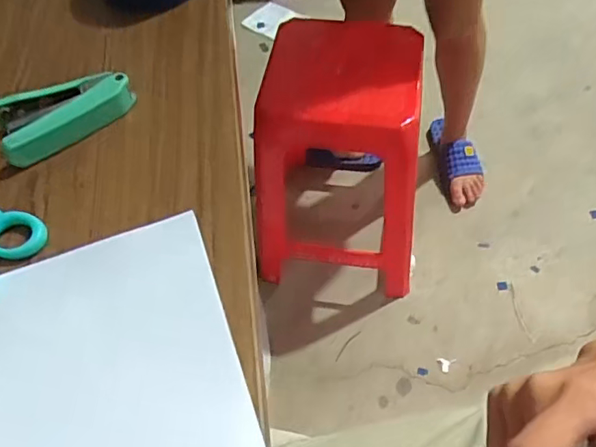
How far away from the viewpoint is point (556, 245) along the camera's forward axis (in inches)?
44.80

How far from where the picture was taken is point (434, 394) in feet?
3.248

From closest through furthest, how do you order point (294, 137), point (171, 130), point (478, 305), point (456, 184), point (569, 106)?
point (171, 130)
point (294, 137)
point (478, 305)
point (456, 184)
point (569, 106)

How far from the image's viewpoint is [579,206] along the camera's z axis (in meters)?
1.213

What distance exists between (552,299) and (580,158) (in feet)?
1.363

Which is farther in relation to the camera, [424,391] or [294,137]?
[424,391]

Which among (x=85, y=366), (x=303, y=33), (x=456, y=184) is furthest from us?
(x=456, y=184)

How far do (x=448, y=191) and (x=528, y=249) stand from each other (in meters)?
0.221

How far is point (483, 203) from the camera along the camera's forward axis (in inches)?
47.70

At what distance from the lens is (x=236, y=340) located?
28.6 centimetres

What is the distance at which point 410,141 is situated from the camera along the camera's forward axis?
84.1 centimetres

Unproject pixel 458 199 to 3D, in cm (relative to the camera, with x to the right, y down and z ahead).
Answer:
(37.3, -5.3, 122.5)

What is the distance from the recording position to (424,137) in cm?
134.7

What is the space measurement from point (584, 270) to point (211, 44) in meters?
1.015

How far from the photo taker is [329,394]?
0.996 m

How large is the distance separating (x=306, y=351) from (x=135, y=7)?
729 millimetres

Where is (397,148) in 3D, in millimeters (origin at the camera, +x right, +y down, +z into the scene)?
(160, -117, 853)

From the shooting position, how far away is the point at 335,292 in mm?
1115

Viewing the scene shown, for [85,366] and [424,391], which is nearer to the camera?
[85,366]

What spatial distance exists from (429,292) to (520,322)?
0.194 metres

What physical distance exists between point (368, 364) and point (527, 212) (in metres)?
0.519

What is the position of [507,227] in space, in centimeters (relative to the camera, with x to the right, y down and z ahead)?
(47.6, 1.1, 119.0)
